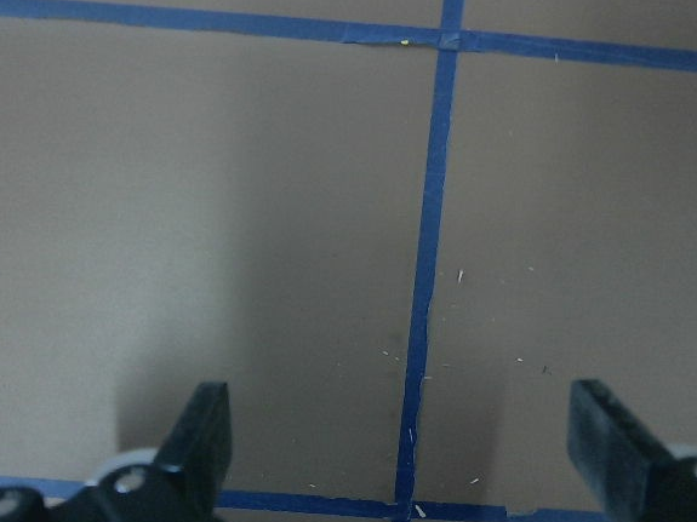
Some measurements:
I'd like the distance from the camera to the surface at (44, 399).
About 290 mm.
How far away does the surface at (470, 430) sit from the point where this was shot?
About 292 mm.
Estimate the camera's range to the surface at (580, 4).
About 265 mm.
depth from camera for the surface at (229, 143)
About 274 mm.
